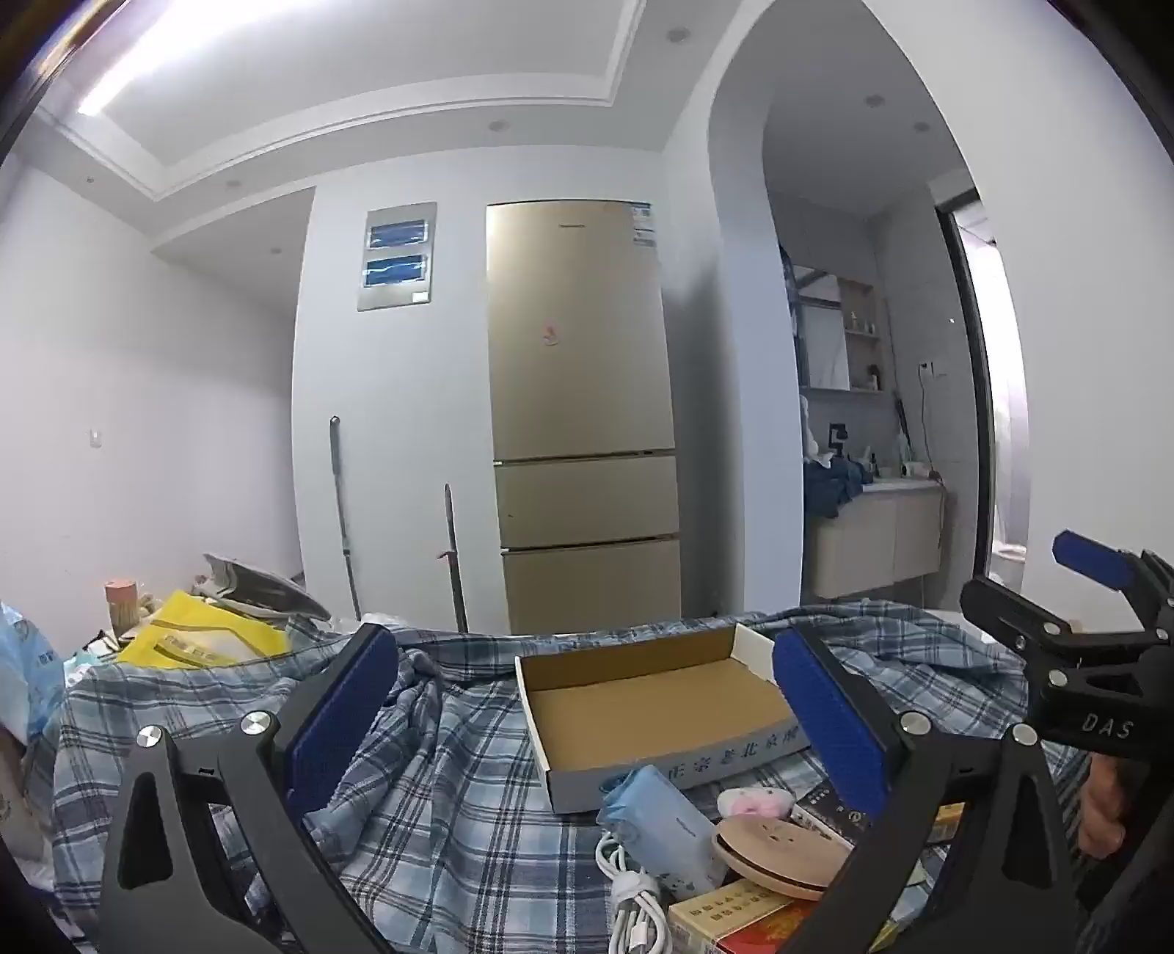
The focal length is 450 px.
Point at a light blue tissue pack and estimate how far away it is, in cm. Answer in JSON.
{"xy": [658, 826], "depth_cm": 16.6}
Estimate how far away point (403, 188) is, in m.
1.575
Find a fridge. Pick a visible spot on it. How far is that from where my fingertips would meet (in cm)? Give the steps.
Where the fingertips would meet: pixel (585, 613), depth ≈ 13.1 cm
Fridge: pixel (585, 448), depth ≈ 126.2 cm
Forward = object depth − fingertip depth = 126.2 − 13.1 = 113.1 cm
Right of the fingertips ≈ -0.3 cm
Down from the fingertips ≈ -16.5 cm
Distance = √(forward² + right² + down²) = √(113.1² + (-0.3)² + (-16.5)²) = 114.3 cm
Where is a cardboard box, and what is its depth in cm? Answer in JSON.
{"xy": [695, 707], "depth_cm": 36.5}
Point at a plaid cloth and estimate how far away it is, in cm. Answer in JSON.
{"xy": [438, 829], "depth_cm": 19.9}
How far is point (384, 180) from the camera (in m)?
1.557
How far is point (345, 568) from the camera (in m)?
1.672
